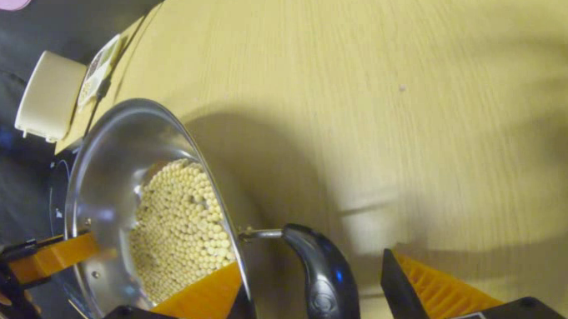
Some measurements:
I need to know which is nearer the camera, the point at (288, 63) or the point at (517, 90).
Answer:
the point at (517, 90)
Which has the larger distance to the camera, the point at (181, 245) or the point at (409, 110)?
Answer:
the point at (181, 245)
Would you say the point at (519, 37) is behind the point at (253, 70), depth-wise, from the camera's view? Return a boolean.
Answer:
false
